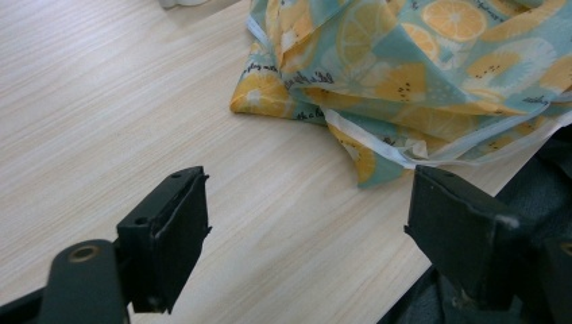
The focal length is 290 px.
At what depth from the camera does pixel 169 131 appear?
0.624 ft

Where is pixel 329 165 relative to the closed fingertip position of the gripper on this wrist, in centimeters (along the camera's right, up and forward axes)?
(1.7, 0.6, 6.7)

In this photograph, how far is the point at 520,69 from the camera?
0.542 ft

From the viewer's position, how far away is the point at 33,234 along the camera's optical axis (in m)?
0.159

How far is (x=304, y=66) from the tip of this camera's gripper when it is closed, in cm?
6.1

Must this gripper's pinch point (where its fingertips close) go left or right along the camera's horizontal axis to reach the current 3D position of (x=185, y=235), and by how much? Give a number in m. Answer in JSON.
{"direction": "left", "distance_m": 0.038}

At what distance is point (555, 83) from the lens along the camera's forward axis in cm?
14.4

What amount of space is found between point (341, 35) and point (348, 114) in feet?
0.179

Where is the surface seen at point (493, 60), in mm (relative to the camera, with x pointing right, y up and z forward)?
(128, 63, 180)

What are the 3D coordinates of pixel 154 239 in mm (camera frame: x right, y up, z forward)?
(-30, -17, 66)

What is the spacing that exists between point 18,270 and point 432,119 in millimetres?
232

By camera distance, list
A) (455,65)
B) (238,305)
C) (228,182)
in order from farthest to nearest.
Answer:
(455,65)
(228,182)
(238,305)

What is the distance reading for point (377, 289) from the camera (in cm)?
14.8

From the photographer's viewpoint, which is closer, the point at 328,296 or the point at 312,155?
the point at 328,296

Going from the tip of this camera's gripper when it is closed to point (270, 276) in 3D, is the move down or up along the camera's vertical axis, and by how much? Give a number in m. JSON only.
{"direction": "down", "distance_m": 0.051}

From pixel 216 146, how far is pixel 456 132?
0.470ft

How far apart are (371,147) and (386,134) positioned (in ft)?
0.099

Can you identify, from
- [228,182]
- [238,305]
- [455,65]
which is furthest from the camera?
[455,65]

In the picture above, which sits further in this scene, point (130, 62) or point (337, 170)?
point (130, 62)

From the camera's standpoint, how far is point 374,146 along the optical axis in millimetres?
155

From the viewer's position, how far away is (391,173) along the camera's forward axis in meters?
0.159

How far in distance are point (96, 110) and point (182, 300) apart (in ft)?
0.460

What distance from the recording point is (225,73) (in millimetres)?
214

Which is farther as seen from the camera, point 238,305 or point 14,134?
point 14,134

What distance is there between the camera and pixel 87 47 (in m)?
0.225

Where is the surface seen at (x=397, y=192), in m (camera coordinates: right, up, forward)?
(0.066, -0.018, 0.173)

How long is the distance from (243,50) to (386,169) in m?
0.142
